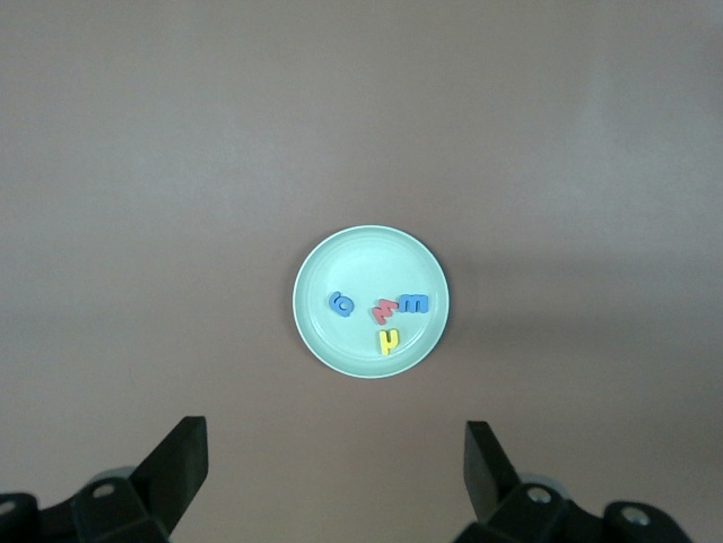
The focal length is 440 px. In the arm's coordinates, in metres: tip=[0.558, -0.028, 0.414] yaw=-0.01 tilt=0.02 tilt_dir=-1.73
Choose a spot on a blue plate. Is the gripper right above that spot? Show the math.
Blue plate: pixel (369, 289)
Where the gripper would land: (358, 288)
Error right in the image ≈ 0.015 m
Error up in the image ≈ -0.001 m
Image right, in the arm's axes = (cos(yaw), sin(yaw)) = (cos(-0.01), sin(-0.01)) = (1.000, -0.010)
Image up, in the arm's axes = (-sin(yaw), cos(yaw)) = (0.010, 1.000)
Move = error right × image right + error up × image up = 0.015 × (1.000, -0.010) + (-0.001) × (0.010, 1.000) = (0.015, -0.001) m
New position = tip + move = (0.558, -0.028) + (0.015, -0.001) = (0.573, -0.029) m
Length of the move = √(0.015² + (-0.001)²) = 0.015 m
Lined up (within 0.02 m)? 0.015 < 0.02, so yes
